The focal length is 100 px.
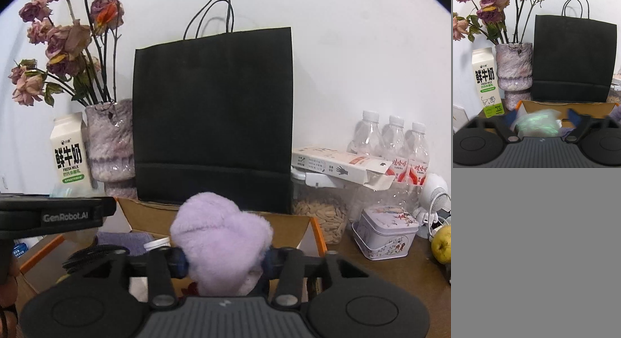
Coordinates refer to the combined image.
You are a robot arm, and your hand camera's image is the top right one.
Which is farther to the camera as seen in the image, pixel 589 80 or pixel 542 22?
pixel 589 80

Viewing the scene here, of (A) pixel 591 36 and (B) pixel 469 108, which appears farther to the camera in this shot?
(B) pixel 469 108

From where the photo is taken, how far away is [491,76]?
280 mm

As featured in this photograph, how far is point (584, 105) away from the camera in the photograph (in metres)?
0.275

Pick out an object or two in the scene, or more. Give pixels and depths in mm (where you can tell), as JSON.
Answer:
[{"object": "iridescent plastic packet", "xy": [536, 123]}, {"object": "milk carton", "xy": [486, 83], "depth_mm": 278}, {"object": "open cardboard box", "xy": [570, 107]}]

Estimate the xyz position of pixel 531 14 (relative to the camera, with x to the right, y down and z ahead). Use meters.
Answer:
(-0.026, -0.272, 0.319)

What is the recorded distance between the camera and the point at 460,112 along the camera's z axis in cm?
59.5

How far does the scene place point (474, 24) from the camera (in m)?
0.236

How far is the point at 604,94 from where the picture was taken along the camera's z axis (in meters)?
0.272

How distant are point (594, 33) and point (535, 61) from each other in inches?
7.47

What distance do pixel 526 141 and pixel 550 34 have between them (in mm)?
261

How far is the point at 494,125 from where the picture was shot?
75 mm

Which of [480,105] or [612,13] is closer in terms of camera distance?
[612,13]

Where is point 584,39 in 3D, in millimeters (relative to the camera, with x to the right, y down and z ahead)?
(127, -124, 233)

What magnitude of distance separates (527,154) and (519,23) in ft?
1.346

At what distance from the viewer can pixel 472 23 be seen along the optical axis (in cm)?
22.8

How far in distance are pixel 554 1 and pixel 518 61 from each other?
283 millimetres

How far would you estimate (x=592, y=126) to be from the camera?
0.238 feet
